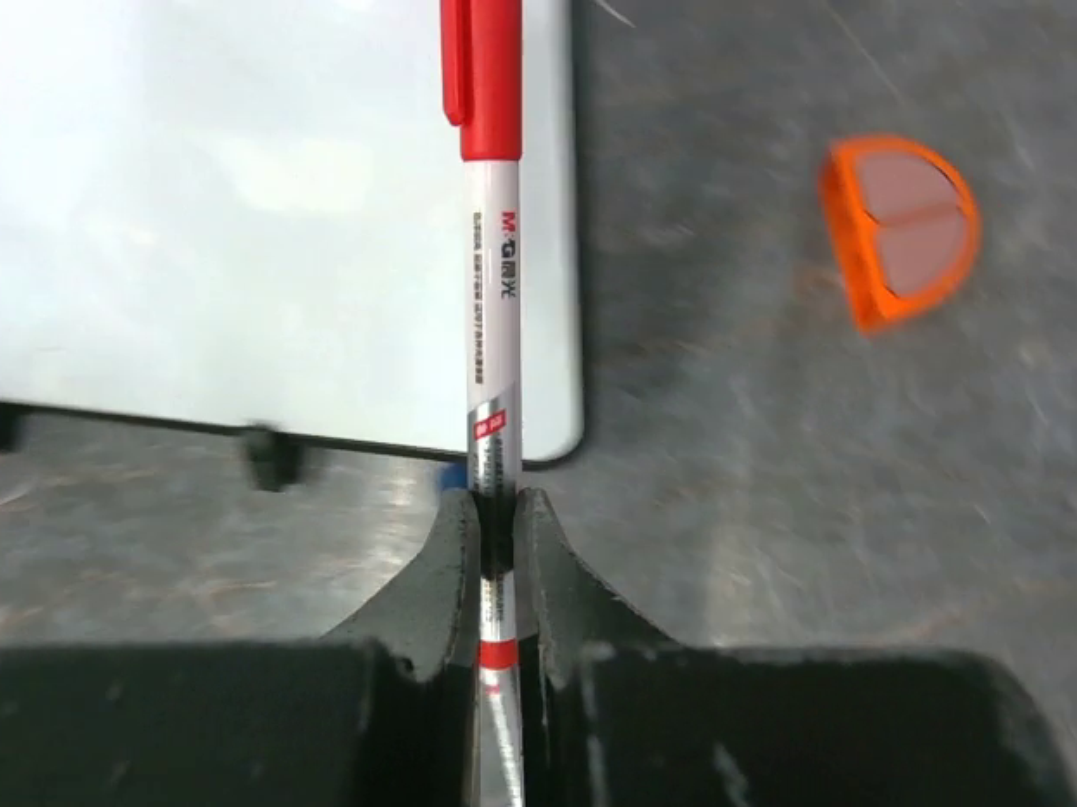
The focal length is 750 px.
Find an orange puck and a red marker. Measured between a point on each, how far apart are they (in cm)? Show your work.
Orange puck: pixel (903, 216), depth ~ 25.1 cm
Red marker: pixel (490, 372), depth ~ 13.6 cm
Gap in the image plane ~ 15.0 cm
Depth gap = 25.1 - 13.6 = 11.5 cm
Total distance = sqrt(gap in the image plane**2 + depth gap**2) = sqrt(15.0**2 + 11.5**2) = 18.9 cm
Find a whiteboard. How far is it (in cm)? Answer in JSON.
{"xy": [123, 197], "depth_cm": 24.1}
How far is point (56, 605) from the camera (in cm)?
34.4
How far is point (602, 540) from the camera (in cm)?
29.3
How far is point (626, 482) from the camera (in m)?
0.293
